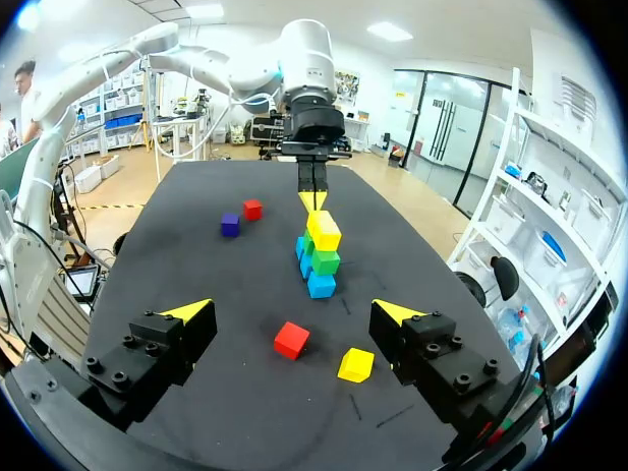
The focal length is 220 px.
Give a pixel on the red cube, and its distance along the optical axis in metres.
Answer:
(291,340), 0.216 metres

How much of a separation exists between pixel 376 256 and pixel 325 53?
1.292 feet

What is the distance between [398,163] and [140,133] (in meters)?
5.30

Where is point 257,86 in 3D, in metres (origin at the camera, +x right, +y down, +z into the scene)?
(-0.092, -0.250, 0.289)

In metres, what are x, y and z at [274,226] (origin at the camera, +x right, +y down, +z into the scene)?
(-0.080, -0.018, 0.432)

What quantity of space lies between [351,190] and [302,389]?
1.872 feet

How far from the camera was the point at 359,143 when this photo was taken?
448.0 centimetres

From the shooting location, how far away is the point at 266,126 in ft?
10.77

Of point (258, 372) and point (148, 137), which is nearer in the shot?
point (258, 372)

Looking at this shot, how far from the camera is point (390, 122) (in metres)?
4.34

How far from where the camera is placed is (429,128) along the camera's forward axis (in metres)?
3.39

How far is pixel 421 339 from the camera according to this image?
0.06 m

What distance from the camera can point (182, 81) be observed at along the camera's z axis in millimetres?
2729

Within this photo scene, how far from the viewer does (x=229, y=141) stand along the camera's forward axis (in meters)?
3.55

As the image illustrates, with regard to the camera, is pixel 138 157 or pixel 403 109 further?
pixel 403 109

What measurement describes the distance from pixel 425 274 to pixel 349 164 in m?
3.41

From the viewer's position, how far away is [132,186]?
179.0 centimetres

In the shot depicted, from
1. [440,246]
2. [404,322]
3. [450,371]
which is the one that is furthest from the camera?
[440,246]
